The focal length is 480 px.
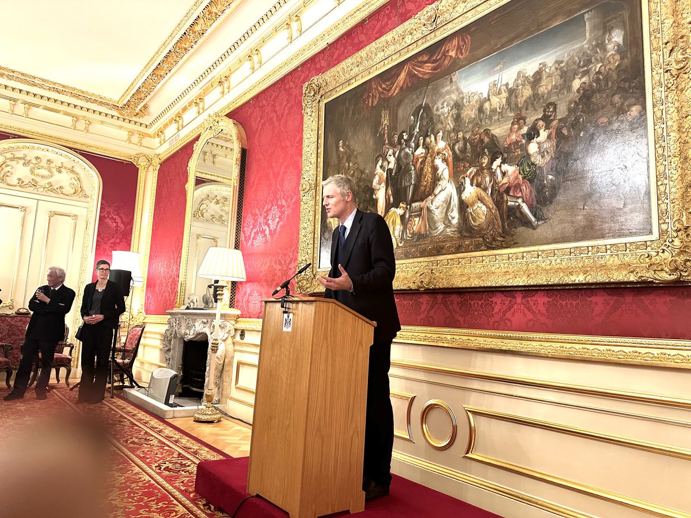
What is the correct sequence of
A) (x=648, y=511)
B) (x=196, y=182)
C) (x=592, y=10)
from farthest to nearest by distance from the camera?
(x=196, y=182)
(x=592, y=10)
(x=648, y=511)

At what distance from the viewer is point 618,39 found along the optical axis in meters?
2.34

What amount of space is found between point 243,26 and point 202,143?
1.66 meters

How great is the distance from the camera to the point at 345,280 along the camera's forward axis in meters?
2.14

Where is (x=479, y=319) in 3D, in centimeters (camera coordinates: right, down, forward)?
(77, 34, 277)

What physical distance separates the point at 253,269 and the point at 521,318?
3193mm

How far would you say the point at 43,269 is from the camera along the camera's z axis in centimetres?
733

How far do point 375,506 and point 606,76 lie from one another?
2343mm

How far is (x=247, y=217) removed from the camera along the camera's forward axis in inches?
211

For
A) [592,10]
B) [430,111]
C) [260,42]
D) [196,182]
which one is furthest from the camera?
[196,182]

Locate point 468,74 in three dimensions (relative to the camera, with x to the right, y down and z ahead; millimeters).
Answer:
(775, -1163, 3051)

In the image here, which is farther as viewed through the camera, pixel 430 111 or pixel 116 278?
pixel 116 278

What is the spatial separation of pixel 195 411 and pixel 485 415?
3360 millimetres

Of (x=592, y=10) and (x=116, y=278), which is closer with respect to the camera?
(x=592, y=10)

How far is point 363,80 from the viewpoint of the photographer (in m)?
3.84

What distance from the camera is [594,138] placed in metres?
2.38

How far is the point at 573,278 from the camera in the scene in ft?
7.72

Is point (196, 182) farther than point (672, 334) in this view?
Yes

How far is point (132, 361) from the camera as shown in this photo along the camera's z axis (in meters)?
6.50

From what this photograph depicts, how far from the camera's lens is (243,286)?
527 cm

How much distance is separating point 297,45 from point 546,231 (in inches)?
135

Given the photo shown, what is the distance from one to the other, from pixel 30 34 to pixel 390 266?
19.6ft

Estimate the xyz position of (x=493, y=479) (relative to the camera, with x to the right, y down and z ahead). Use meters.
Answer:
(0.77, 1.14, 2.51)
